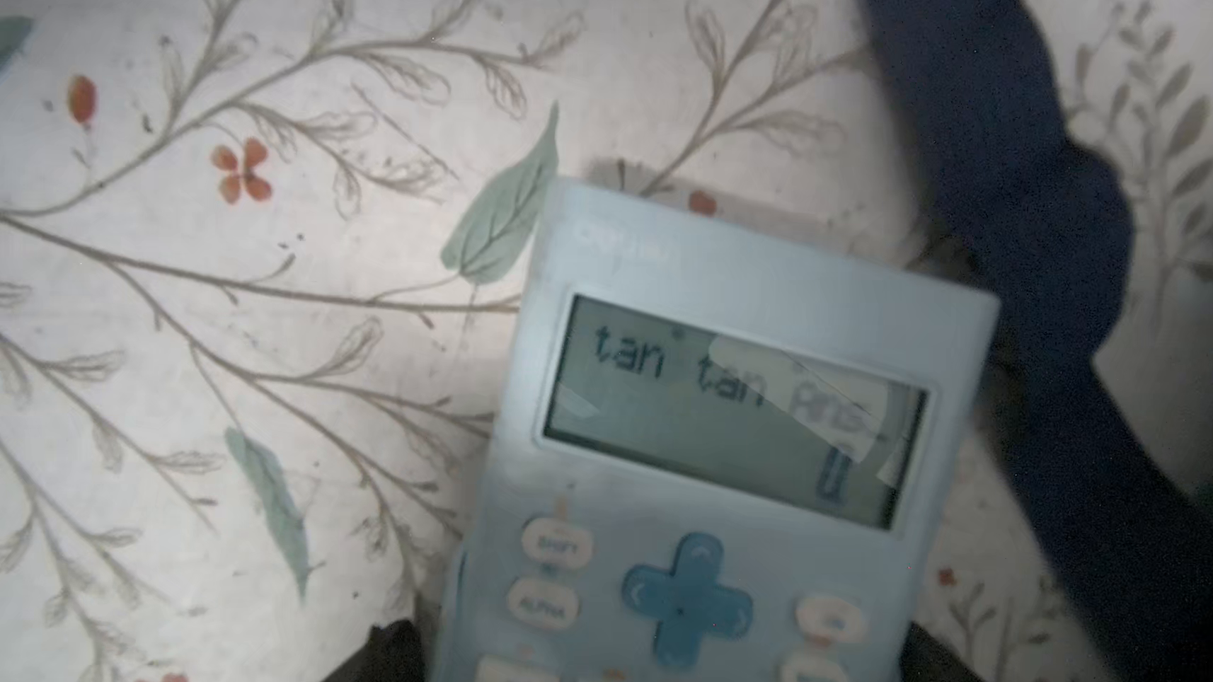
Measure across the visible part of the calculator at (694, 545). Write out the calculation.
Actual size ≈ 7.5 cm
Edge pixels: (478, 493), (914, 599)
Size in pixels = sqrt((914 - 478)^2 + (599 - 493)^2) = 449 px
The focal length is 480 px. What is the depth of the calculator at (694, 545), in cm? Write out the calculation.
Depth = focal length * actual size / size in pixels = 480 * 7.5 / 449 = 8.0 cm
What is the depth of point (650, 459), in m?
0.079
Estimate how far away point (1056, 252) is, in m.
0.079
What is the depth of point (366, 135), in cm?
9.1
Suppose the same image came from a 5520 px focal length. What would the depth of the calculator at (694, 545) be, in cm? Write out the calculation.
Depth = focal length * actual size / size in pixels = 5520 * 7.5 / 449 = 92.2 cm
